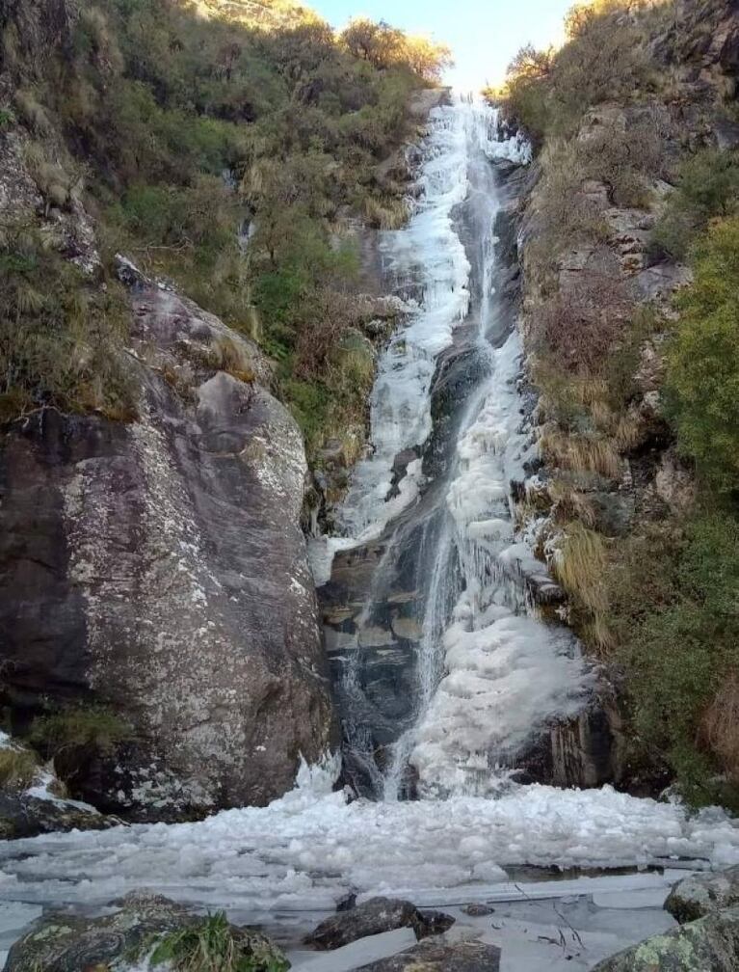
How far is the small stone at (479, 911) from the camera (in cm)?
587.5
